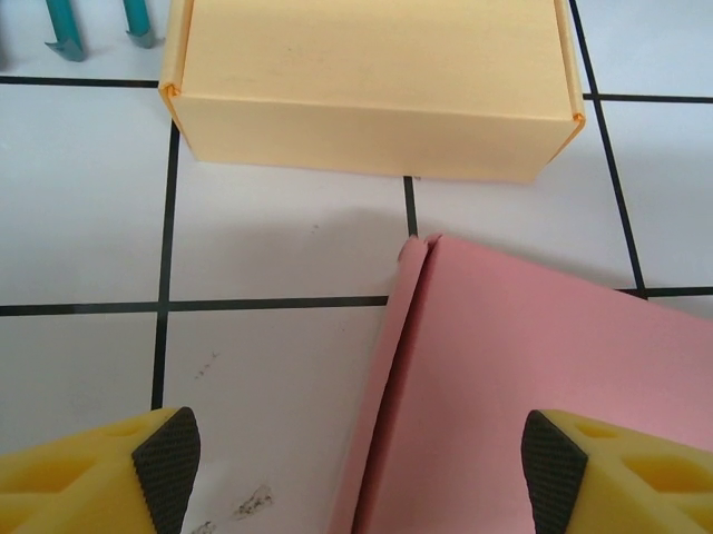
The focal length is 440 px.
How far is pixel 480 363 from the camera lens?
144 mm

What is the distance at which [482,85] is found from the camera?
0.160m

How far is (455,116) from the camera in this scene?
15.7cm

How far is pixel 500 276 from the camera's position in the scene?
151 millimetres

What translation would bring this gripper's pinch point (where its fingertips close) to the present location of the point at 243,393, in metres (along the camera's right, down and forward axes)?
(-0.042, 0.011, 0.068)

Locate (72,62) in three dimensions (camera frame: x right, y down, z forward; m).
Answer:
(-0.123, -0.091, 0.191)

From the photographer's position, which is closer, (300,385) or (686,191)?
(300,385)

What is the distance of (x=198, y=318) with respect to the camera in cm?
16.7

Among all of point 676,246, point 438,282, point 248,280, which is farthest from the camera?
point 676,246

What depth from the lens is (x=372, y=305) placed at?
17.6cm

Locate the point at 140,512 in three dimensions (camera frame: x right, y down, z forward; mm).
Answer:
(-35, 40, 72)

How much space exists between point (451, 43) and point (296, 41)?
0.057 m

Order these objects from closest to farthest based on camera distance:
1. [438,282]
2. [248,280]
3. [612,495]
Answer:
[612,495], [438,282], [248,280]

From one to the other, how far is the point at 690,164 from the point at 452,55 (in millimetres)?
139

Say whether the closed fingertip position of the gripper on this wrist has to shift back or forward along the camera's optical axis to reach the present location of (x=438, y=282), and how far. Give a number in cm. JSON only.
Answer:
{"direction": "forward", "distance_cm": 5.4}

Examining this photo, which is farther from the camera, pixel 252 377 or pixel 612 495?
pixel 252 377

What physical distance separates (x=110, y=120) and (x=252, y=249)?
8.4 centimetres

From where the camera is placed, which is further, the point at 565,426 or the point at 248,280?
the point at 248,280

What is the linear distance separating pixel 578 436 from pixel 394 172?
0.448 ft

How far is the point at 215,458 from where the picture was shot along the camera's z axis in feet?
0.507

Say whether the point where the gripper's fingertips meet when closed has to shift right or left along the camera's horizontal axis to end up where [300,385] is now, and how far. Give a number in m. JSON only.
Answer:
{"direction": "left", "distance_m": 0.022}

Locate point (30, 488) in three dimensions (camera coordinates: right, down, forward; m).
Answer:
(-0.050, 0.034, 0.067)

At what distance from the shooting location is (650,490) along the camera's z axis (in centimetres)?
6.0

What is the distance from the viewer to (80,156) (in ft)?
0.591

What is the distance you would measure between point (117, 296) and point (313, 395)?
0.273 ft

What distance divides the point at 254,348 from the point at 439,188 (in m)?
0.103

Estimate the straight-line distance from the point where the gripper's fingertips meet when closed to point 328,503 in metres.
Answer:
0.077
